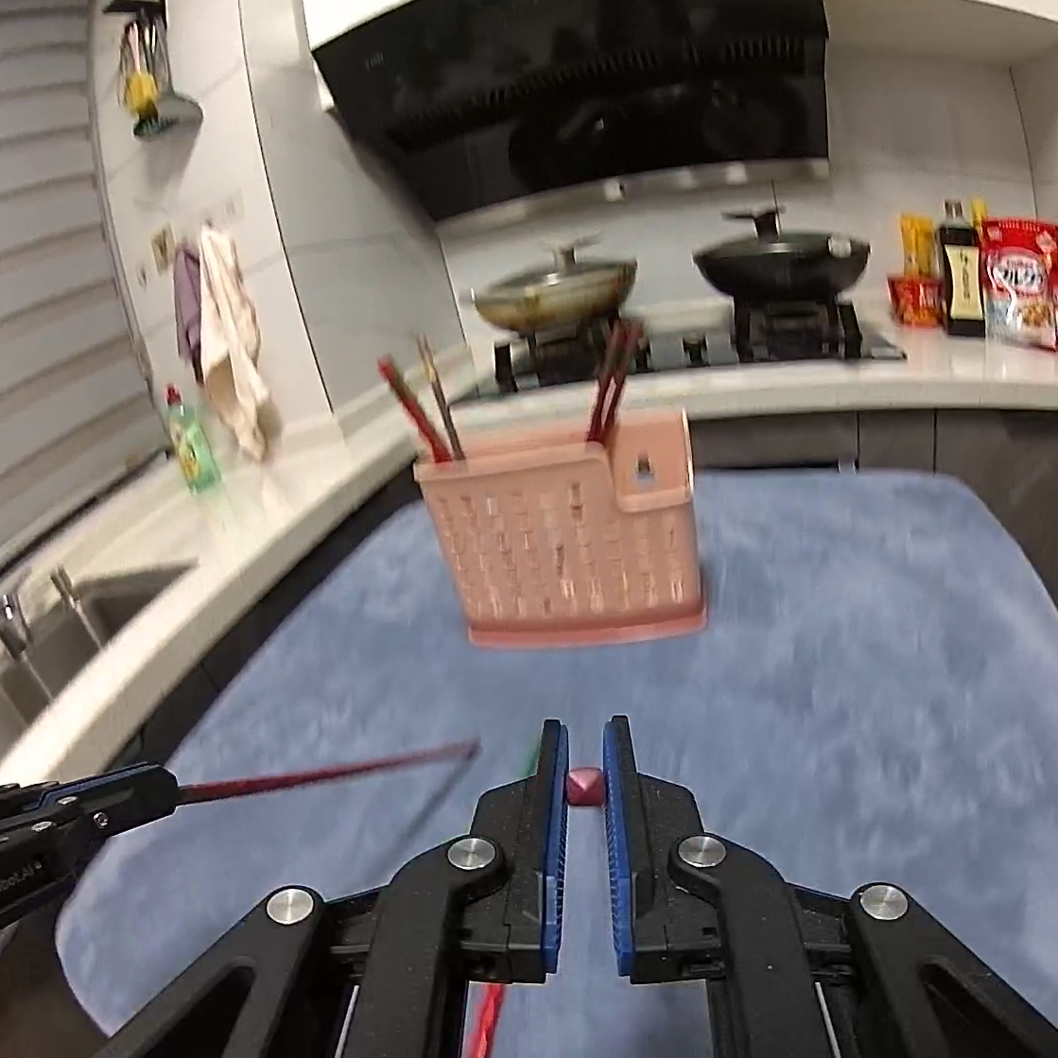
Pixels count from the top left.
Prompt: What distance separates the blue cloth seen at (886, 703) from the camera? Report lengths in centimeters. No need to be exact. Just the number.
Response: 32

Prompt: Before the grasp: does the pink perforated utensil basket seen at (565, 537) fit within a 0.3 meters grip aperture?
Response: Yes

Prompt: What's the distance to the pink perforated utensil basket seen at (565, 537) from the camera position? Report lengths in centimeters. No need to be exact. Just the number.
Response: 39

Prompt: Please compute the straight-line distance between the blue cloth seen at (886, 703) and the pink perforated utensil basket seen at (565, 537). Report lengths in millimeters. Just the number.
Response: 234

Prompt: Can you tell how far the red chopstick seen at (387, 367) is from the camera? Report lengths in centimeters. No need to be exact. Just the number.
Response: 40

